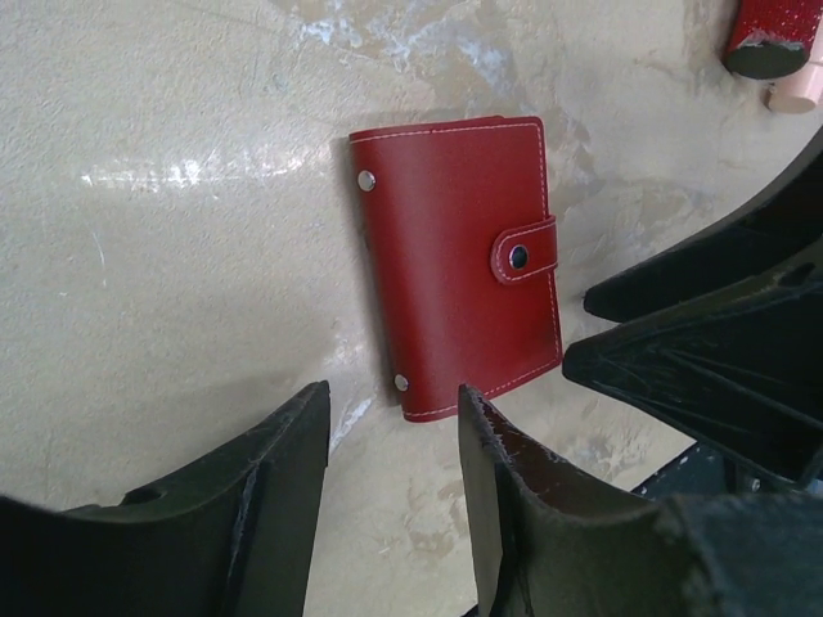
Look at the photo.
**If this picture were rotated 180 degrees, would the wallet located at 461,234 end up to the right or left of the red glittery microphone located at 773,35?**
right

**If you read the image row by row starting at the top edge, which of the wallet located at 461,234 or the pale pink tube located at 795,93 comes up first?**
the pale pink tube

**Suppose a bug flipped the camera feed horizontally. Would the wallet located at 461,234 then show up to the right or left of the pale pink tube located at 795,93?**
right

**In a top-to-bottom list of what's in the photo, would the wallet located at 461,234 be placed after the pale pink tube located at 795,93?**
yes

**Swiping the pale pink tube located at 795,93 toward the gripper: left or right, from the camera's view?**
left

